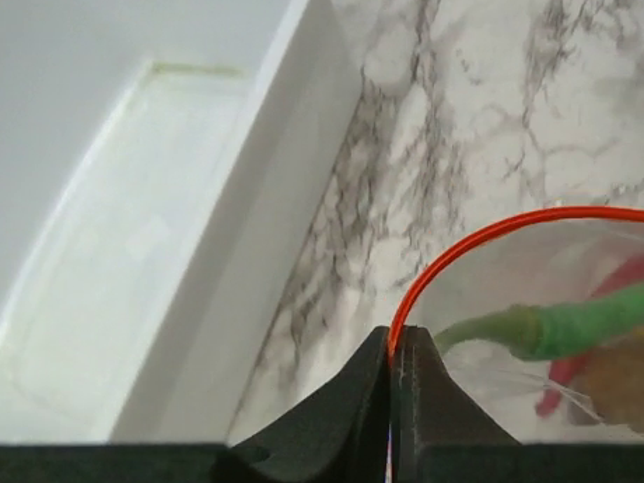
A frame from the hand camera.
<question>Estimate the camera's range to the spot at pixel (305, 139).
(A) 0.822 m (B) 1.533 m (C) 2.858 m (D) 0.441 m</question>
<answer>(D) 0.441 m</answer>
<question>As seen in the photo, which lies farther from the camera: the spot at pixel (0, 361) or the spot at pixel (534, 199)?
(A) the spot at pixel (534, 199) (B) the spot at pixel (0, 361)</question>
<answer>(B) the spot at pixel (0, 361)</answer>
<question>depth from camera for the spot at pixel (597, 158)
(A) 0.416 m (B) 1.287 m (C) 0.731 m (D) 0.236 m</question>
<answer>(A) 0.416 m</answer>
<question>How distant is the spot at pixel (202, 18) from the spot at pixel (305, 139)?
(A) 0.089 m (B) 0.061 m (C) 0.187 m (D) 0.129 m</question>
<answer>(C) 0.187 m</answer>
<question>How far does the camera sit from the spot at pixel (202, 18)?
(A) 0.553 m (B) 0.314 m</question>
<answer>(A) 0.553 m</answer>
